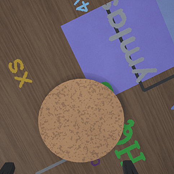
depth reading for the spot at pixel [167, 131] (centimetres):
21.3
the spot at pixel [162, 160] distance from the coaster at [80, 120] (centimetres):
10.6
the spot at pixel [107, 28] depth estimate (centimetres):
19.7
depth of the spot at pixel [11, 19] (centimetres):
19.0
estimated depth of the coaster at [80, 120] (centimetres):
20.2
